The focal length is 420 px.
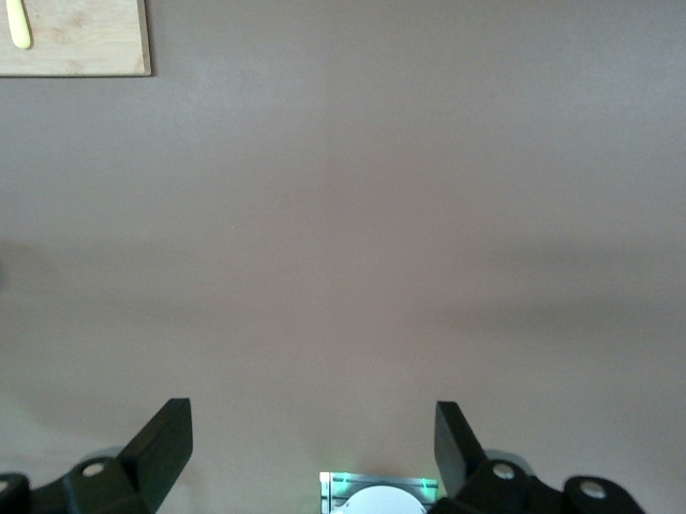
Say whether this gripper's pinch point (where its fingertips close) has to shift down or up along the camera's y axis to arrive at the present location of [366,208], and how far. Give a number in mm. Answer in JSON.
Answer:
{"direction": "up", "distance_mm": 129}

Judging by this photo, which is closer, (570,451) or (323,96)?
(323,96)

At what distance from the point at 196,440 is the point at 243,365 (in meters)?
0.18

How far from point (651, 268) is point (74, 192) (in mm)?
821

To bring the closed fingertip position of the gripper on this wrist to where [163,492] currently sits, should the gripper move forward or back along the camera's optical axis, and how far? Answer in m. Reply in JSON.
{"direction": "back", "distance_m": 0.037}

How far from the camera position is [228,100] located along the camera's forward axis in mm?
548

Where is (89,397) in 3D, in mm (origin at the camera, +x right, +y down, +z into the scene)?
(-438, 238, 702)

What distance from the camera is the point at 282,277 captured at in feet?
2.00

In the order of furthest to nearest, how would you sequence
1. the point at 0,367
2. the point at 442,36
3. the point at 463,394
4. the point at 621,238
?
the point at 0,367 > the point at 463,394 > the point at 621,238 > the point at 442,36

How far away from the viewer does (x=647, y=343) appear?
0.58m

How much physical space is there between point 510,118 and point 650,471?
58.6cm

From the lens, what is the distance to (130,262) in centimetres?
62.6

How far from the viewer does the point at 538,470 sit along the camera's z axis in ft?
2.16

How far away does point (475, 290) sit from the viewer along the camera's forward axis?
1.928 ft

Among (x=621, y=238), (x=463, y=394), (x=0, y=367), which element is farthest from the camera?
(x=0, y=367)

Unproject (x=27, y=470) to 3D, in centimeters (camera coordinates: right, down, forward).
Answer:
(-58.6, 39.1, 75.8)

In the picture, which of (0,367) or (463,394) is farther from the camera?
(0,367)

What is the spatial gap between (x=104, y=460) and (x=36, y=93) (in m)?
0.65

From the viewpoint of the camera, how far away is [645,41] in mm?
487

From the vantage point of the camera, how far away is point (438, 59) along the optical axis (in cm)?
51.2

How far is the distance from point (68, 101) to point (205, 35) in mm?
218

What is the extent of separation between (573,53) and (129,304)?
0.71 metres

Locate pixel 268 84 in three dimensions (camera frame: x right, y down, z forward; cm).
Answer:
(-10.1, -22.8, 53.8)

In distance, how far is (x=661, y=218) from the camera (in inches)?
21.18

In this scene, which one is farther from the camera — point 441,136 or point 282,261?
point 282,261

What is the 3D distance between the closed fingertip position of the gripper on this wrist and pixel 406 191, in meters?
0.43

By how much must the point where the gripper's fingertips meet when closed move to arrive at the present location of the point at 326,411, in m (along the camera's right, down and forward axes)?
(-0.020, 0.186, 0.501)
